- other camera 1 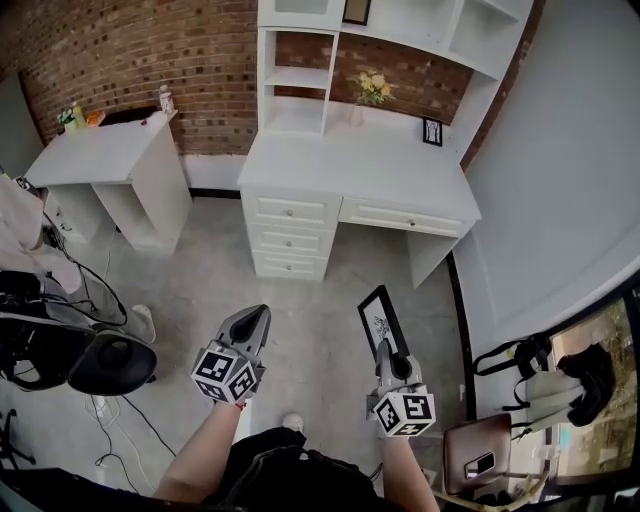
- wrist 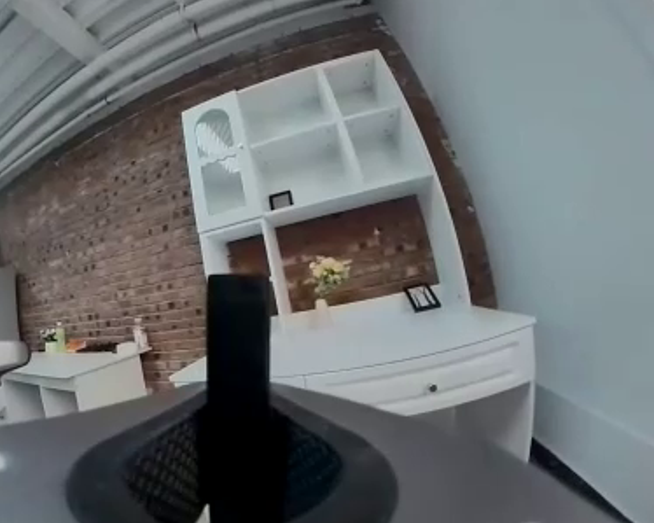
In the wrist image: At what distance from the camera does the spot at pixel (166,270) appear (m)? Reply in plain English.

Approximately 1.30 m.

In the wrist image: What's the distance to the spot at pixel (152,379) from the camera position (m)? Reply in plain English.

Close to 1.26 m.

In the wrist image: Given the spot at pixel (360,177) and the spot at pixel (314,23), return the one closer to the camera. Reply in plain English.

Going with the spot at pixel (360,177).

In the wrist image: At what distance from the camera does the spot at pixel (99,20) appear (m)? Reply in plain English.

Roughly 0.90 m.

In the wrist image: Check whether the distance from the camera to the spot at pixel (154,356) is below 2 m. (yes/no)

yes

